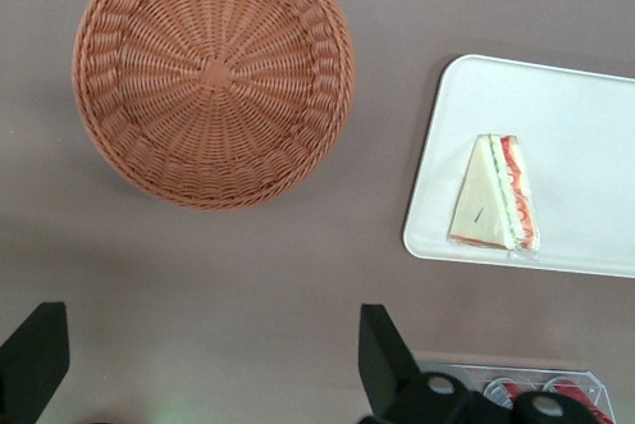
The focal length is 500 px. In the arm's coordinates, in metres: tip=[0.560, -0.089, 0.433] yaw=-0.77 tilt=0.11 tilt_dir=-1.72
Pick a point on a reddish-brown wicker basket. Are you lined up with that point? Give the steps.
Reddish-brown wicker basket: at (213, 72)
Going straight down, the gripper lands at: (217, 106)
Error right in the picture ≈ -0.004 m
Error up in the picture ≈ 0.038 m
Picture right, in the arm's axes = (cos(yaw), sin(yaw)) = (cos(-0.77), sin(-0.77)) = (0.718, -0.696)
Picture up, in the arm's axes = (-sin(yaw), cos(yaw)) = (0.696, 0.718)
Move = error right · picture right + error up · picture up = -0.004 · (0.718, -0.696) + 0.038 · (0.696, 0.718) = (0.024, 0.030) m
Target = tip + move = (0.560, -0.089) + (0.024, 0.030) = (0.584, -0.059) m
Distance to move = √(0.024² + 0.030²) = 0.038 m
Lined up (within 0.02 m)? 0.038 ≥ 0.02, so no
